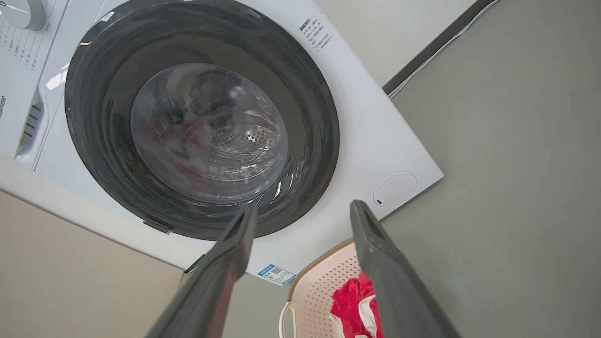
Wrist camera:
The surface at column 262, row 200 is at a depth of 541 mm.
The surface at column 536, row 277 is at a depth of 360 mm.
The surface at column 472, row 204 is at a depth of 503 mm.
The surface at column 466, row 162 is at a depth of 563 mm.
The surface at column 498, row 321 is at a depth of 366 mm.
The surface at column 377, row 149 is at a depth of 460 mm.
